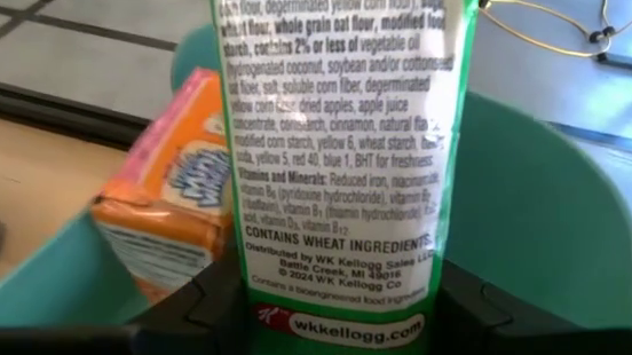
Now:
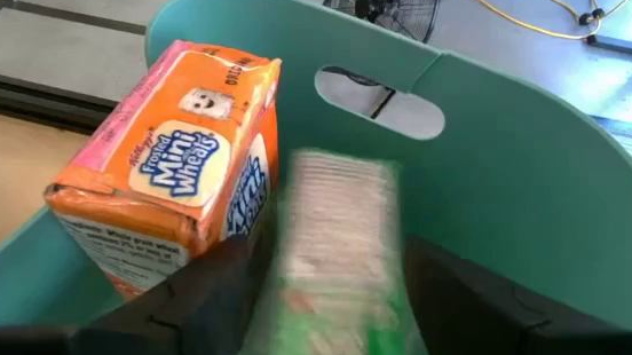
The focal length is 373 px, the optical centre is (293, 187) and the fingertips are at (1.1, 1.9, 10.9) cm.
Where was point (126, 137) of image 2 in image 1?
[159, 156]
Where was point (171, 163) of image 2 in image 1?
[197, 178]
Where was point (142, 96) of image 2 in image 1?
[171, 119]
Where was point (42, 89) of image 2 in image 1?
[68, 103]
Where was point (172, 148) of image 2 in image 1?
[198, 165]
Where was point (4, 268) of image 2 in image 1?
[42, 269]
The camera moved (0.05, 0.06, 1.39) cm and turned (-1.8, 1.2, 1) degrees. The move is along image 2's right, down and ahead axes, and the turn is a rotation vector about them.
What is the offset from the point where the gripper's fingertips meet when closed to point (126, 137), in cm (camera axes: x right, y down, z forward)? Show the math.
Match in image 1: (159, 156)
Lens distortion: small
With the camera's turn undone = (159, 156) rotated by (1.8, -1.2, -1) degrees = (149, 146)
Shift in x = 149 - 126 = 23 px
Pixels from centre = 149 - 293 = -144 px
Depth = (focal length * move right - pixels from centre * move ahead) / shift = (373 * 0.05 - (-144) * 1.39) / 23 = (18.65 - (-200.16)) / 23 = 218.81 / 23 = 9.5 cm
Right of the camera = (x - centre x) * depth / focal length = (126 - 293) * 9.5 / 373 = -4.3 cm
Down from the camera = (y - centre y) * depth / focal length = (137 - 187) * 9.5 / 373 = -1.3 cm
From the fingertips = (right, down, depth) - fingertips = (-4.3, -1.3, 9.5) - (1.1, 1.9, 10.9) = (-5.4, -3.2, -1.4) cm
Is that point where the fingertips would close? no
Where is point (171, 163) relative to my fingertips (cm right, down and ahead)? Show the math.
Match in image 1: (197, 178)
Lens distortion: small
With the camera's turn undone = (197, 178) rotated by (1.8, -1.2, -1) degrees = (188, 168)
Shift in x = 188 - 171 = 17 px
Pixels from centre = 188 - 293 = -105 px
Depth = (focal length * move right - pixels from centre * move ahead) / shift = (373 * 0.05 - (-105) * 1.39) / 17 = (18.65 - (-145.95)) / 17 = 164.6 / 17 = 9.7 cm
Right of the camera = (x - centre x) * depth / focal length = (171 - 293) * 9.7 / 373 = -3.2 cm
Down from the camera = (y - centre y) * depth / focal length = (163 - 187) * 9.7 / 373 = -0.6 cm
From the fingertips = (right, down, depth) - fingertips = (-3.2, -0.6, 9.7) - (1.1, 1.9, 10.9) = (-4.3, -2.5, -1.2) cm
Is that point where the fingertips would close? no
